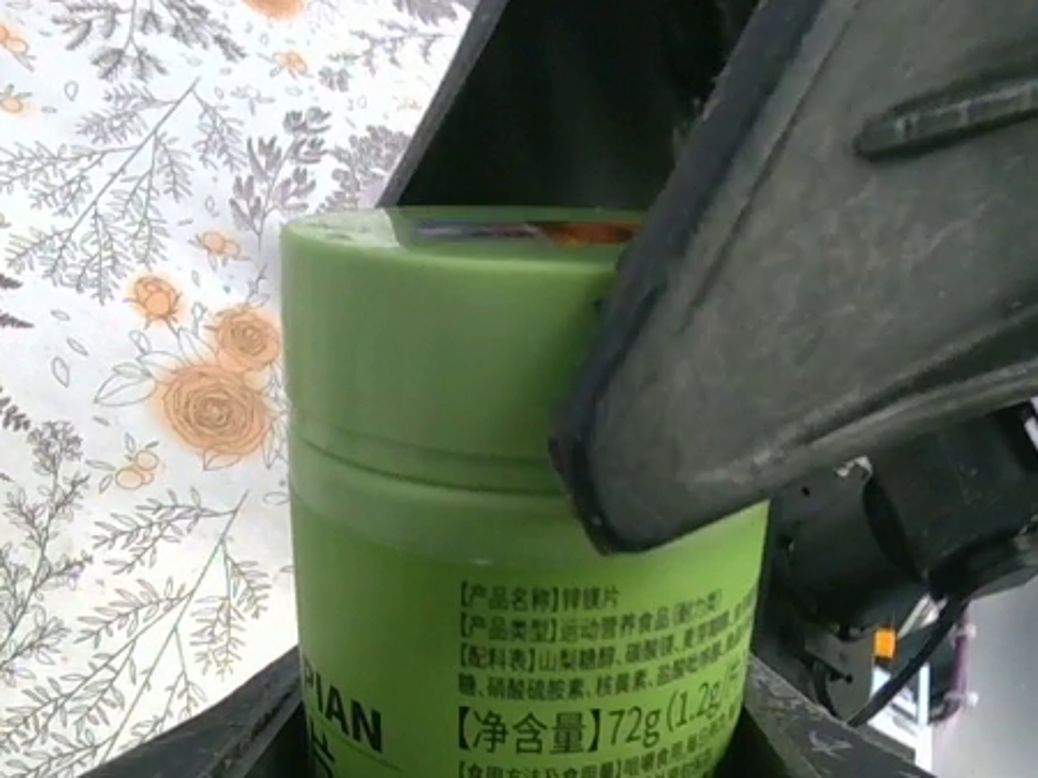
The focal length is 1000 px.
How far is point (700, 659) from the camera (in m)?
0.097
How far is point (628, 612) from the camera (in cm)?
8.9
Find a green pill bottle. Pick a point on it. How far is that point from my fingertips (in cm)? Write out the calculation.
Where the fingertips would meet: at (518, 655), depth ~ 14.9 cm
Green pill bottle: at (524, 663), depth ~ 8.9 cm
Ahead = object depth - fingertip depth = 8.9 - 14.9 = -6.0 cm
Right of the fingertips ~ 0.1 cm
Down from the fingertips ~ -0.7 cm
Total distance = sqrt(ahead**2 + right**2 + down**2) = sqrt((-6.0)**2 + 0.1**2 + (-0.7)**2) = 6.0 cm
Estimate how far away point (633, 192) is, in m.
0.130
